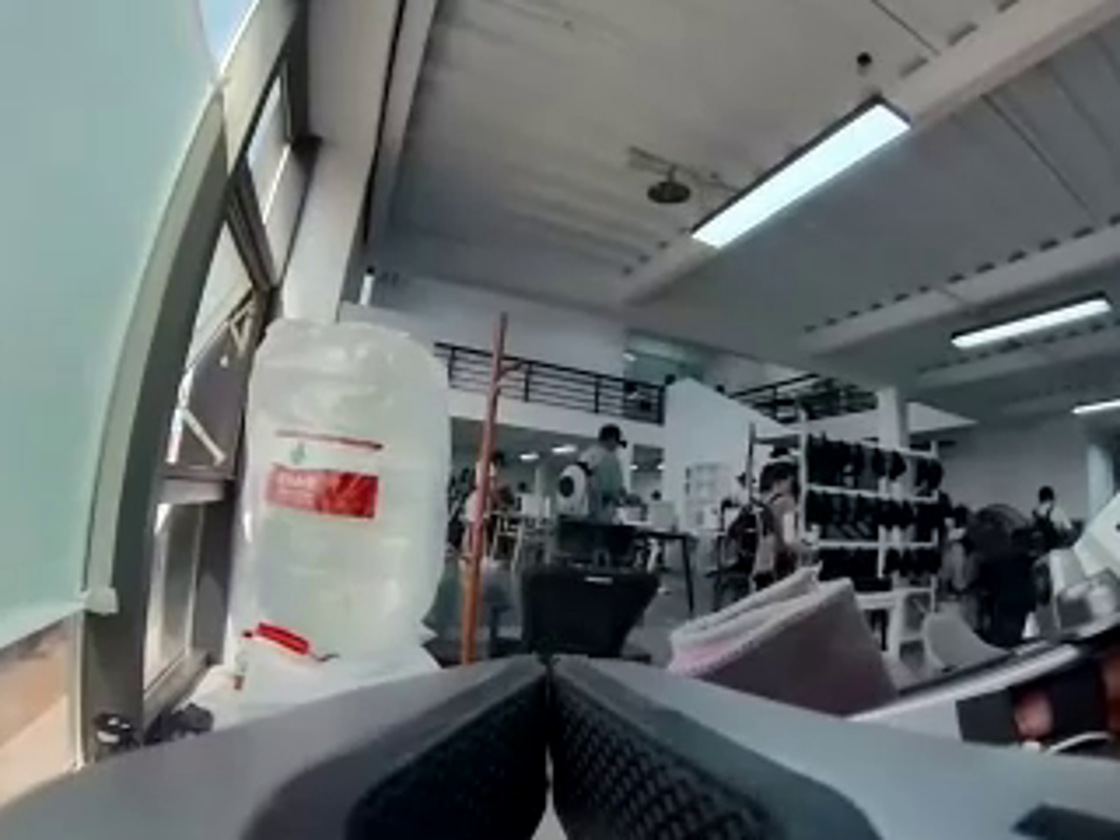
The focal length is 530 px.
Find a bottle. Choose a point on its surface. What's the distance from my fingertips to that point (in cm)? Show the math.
Where the fingertips would meet: at (577, 637), depth ≈ 11.0 cm
Bottle: at (341, 530), depth ≈ 63.2 cm
Forward = object depth - fingertip depth = 63.2 - 11.0 = 52.2 cm
Right of the fingertips ≈ -25.9 cm
Down from the fingertips ≈ 11.8 cm
Distance = √(forward² + right² + down²) = √(52.2² + (-25.9)² + 11.8²) = 59.5 cm
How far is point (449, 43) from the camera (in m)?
1.928
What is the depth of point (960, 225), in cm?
254.8
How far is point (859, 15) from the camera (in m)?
1.516
